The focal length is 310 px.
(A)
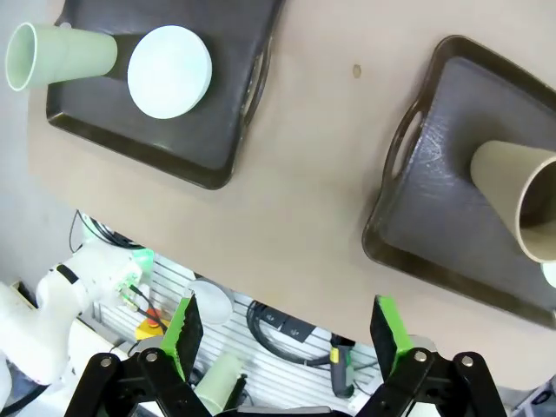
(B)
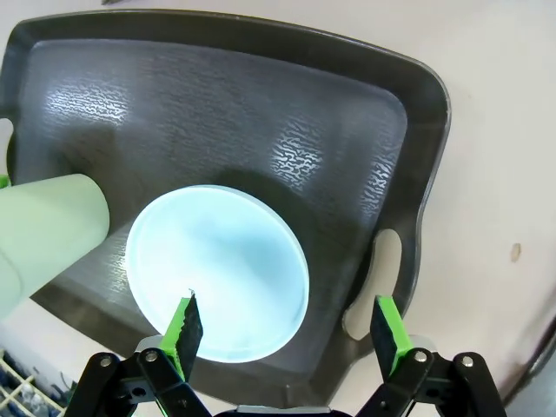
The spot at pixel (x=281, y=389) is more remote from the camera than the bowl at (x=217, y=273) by eight centimetres.
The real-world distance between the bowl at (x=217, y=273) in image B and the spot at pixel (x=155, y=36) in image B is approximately seventeen centimetres.
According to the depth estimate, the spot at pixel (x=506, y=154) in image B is eighteen centimetres from the camera.
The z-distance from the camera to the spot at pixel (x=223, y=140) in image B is twenty-one centimetres.
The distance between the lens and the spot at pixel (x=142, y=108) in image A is thirty-five centimetres.
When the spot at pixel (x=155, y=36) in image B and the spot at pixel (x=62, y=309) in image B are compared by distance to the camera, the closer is the spot at pixel (x=155, y=36) in image B.
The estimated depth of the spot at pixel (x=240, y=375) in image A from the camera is seventy-three centimetres.
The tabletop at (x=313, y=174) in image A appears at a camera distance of thirty-eight centimetres.
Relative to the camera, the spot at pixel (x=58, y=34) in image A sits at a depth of twenty-six centimetres.
